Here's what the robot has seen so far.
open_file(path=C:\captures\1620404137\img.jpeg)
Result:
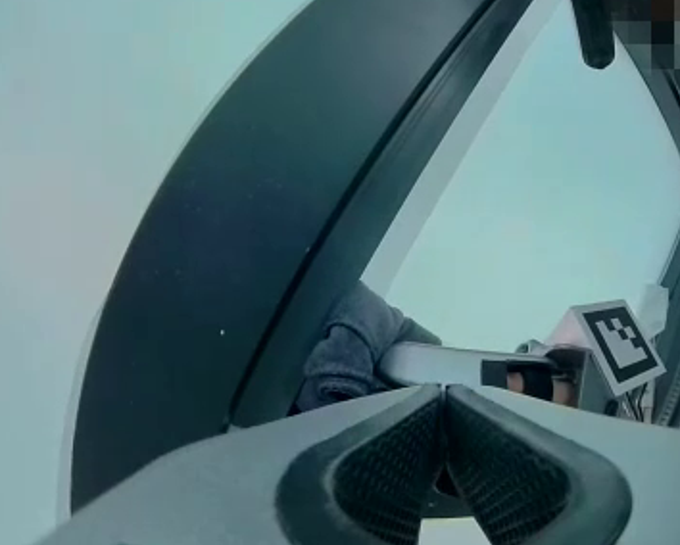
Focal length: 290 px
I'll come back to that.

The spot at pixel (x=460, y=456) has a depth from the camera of 9 cm.
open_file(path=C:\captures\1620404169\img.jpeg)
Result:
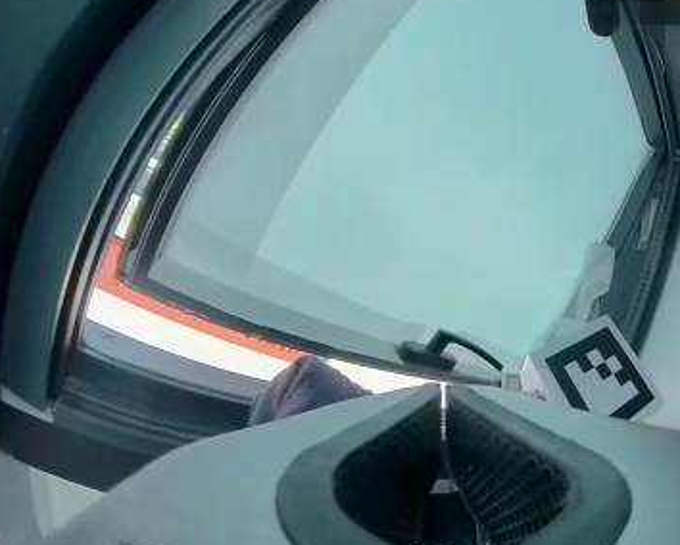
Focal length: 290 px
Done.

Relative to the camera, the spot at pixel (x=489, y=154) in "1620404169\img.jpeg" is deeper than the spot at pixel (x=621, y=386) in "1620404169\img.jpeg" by 26 cm.
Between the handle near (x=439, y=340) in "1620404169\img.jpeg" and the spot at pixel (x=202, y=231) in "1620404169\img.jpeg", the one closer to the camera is the spot at pixel (x=202, y=231) in "1620404169\img.jpeg".
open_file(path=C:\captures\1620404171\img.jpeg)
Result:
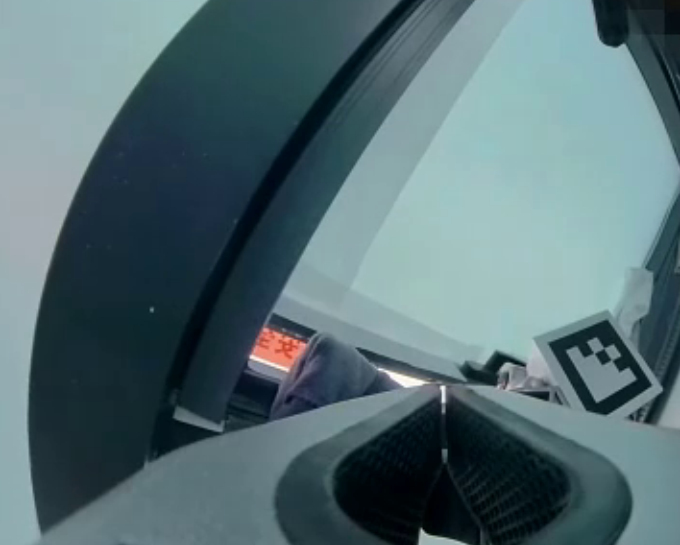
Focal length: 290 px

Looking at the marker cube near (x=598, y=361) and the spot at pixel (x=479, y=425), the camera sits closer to the spot at pixel (x=479, y=425).
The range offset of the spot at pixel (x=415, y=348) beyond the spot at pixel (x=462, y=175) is 8 cm.
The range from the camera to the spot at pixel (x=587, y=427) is 6 cm.
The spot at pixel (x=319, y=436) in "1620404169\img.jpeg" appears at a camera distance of 8 cm.
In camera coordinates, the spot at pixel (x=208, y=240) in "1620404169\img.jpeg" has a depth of 32 cm.
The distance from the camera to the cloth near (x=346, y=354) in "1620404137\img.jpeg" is 18 cm.
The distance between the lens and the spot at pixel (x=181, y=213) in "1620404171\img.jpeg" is 14 cm.
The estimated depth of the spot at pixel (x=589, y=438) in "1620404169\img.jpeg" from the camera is 5 cm.
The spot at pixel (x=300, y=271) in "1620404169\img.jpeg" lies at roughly 36 cm from the camera.
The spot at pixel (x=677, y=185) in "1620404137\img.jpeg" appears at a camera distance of 40 cm.
